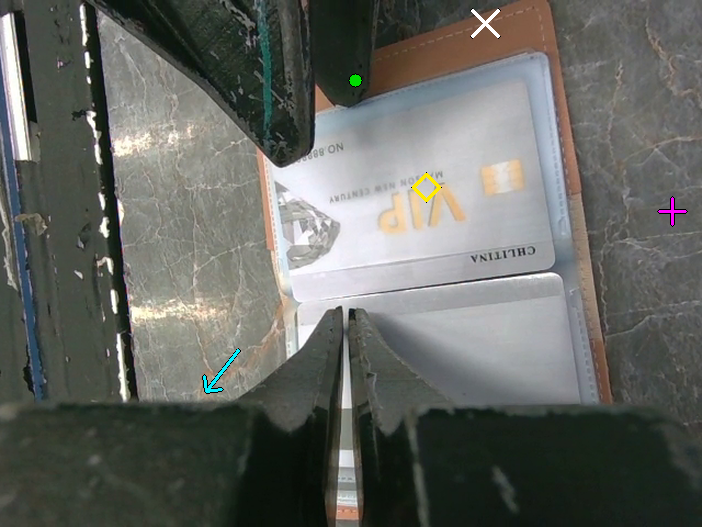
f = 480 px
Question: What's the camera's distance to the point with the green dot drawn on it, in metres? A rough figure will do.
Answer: 0.14 meters

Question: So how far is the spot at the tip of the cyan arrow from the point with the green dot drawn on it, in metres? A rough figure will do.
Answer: 0.14 meters

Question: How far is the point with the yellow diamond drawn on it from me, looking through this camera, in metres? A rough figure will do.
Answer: 0.14 meters

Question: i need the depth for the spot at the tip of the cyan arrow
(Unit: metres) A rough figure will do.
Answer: 0.20 meters

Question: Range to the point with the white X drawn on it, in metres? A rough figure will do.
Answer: 0.14 meters

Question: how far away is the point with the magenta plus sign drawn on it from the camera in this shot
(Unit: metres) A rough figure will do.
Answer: 0.13 meters

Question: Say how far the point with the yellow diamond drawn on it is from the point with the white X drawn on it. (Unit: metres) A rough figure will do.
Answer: 0.05 meters

